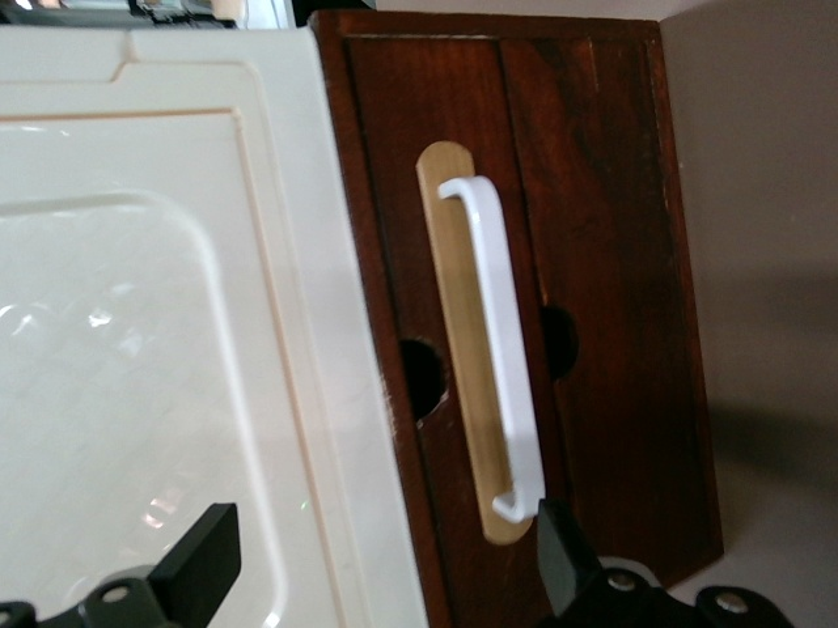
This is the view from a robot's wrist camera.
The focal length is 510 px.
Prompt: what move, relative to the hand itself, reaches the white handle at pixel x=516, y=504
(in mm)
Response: 58 mm to the right, 49 mm down and 73 mm forward.

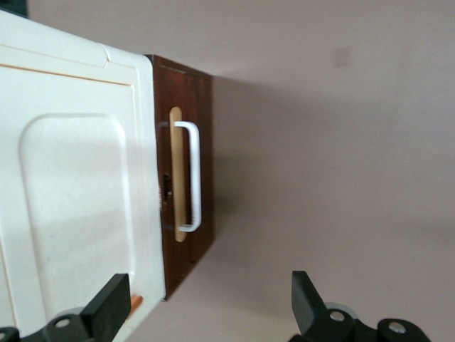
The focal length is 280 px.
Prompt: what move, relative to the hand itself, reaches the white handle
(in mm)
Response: 37 mm to the left, 48 mm up and 250 mm forward.

